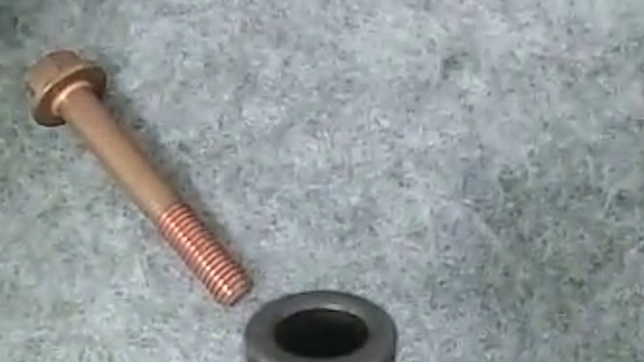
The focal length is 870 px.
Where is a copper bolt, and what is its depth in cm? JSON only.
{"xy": [68, 85], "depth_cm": 21.2}
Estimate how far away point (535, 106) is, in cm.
21.0
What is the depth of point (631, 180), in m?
0.20
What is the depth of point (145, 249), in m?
0.22
